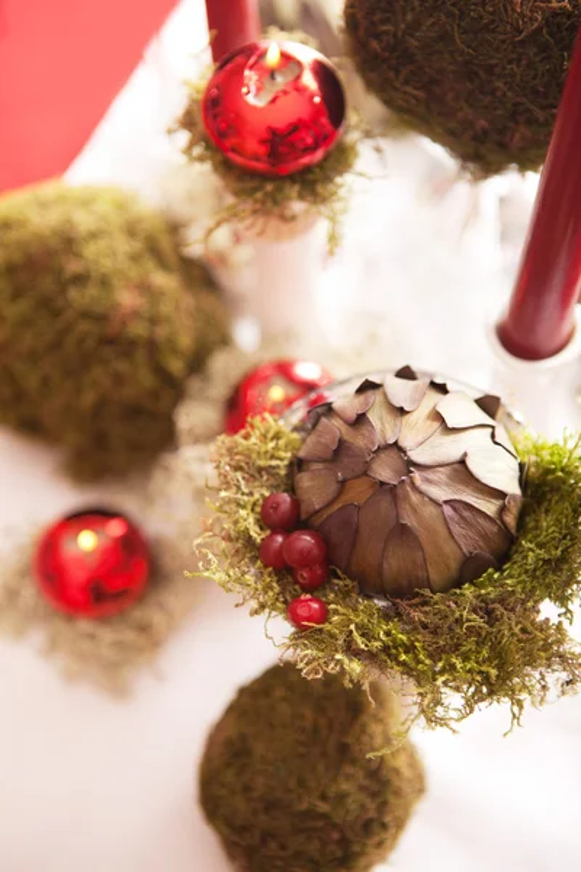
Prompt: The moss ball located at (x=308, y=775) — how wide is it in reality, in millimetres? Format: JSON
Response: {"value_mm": 88}

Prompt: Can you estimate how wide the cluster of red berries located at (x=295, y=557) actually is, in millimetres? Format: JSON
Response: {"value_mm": 24}

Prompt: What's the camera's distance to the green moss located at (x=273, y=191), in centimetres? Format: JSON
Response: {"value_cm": 59.9}

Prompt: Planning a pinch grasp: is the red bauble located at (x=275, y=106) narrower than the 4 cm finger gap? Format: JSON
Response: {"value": false}

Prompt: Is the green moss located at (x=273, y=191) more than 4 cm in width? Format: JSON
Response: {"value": true}

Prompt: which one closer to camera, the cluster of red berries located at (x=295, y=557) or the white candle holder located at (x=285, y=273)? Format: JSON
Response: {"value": "cluster of red berries"}

